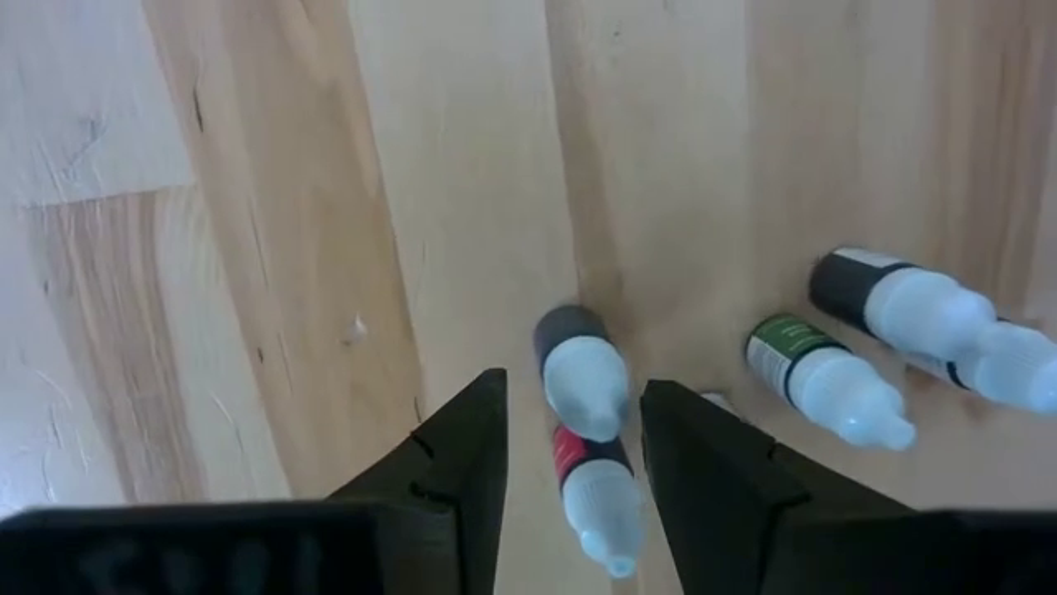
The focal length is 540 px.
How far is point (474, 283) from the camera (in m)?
0.134
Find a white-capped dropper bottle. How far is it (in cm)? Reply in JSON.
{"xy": [828, 380], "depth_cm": 11.3}
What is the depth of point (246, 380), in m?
0.137
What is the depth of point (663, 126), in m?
0.127
